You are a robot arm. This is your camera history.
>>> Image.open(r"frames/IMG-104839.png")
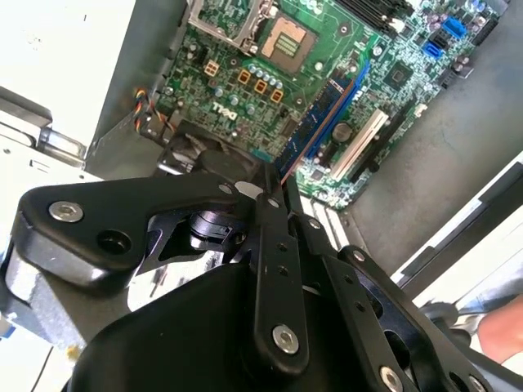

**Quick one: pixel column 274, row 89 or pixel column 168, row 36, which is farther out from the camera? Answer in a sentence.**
Pixel column 274, row 89 lies farther out.

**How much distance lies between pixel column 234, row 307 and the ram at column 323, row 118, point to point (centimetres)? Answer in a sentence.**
My estimate is 9.3 cm.

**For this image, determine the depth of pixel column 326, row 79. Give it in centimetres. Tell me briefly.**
Depth: 31.9 cm.

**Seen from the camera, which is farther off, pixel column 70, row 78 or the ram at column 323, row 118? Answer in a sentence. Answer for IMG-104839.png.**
Pixel column 70, row 78 lies farther out.

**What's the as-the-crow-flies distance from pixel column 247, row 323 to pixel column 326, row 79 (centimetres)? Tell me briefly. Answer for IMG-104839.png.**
~29.7 cm

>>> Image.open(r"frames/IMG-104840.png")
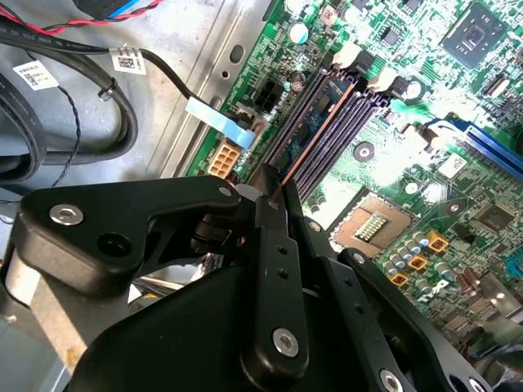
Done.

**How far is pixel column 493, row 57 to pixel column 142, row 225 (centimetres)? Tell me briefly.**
Approximately 17.9 cm.

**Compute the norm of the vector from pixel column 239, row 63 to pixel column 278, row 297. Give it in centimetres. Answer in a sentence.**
They're about 12.8 cm apart.

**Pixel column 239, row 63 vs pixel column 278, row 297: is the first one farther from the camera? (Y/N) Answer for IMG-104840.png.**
Y.

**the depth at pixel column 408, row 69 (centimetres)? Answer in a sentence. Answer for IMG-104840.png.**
It's 15.8 cm away.

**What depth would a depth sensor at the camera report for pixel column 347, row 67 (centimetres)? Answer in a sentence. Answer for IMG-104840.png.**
The camera is 14.0 cm from pixel column 347, row 67.

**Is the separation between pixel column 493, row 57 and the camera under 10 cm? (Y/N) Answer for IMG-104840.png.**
N.

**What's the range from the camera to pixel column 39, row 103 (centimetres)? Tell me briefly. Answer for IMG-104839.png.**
Maybe 18.2 cm.

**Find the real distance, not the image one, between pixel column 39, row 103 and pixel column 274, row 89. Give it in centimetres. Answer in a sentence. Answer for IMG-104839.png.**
The distance is about 20.4 cm.

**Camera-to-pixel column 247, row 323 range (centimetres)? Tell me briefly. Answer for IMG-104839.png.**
Maybe 6.7 cm.

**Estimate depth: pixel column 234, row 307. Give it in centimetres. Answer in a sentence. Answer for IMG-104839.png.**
I'd estimate 7.4 cm.

